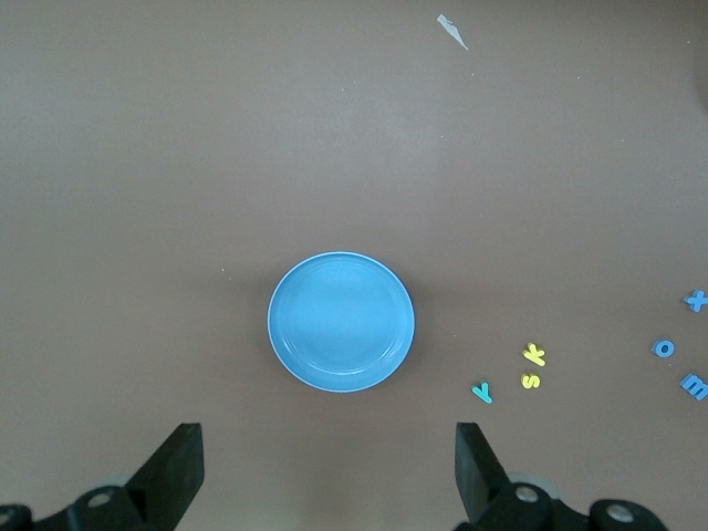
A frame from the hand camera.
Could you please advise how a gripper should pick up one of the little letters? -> Pinch it gently by its sides.
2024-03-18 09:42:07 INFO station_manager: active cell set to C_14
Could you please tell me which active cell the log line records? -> C_14
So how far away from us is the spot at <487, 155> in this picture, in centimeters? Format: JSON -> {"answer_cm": 56}
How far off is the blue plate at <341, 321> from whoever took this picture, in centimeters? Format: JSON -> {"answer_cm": 60}
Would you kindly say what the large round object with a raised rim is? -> It is a blue plate.
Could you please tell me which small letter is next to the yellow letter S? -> A yellow letter Y is next to the yellow S.
